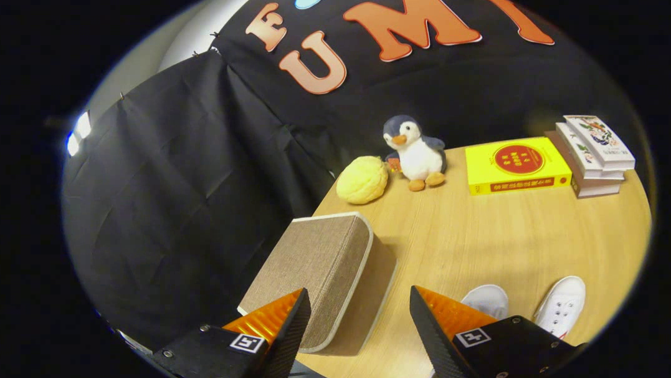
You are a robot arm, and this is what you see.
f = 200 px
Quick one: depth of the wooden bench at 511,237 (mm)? 267
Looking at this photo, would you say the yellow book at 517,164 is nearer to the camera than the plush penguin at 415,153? yes
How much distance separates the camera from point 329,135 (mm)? 1021
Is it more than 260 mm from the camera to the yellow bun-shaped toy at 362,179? yes
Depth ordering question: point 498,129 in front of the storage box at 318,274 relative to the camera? no
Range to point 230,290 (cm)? 80.6
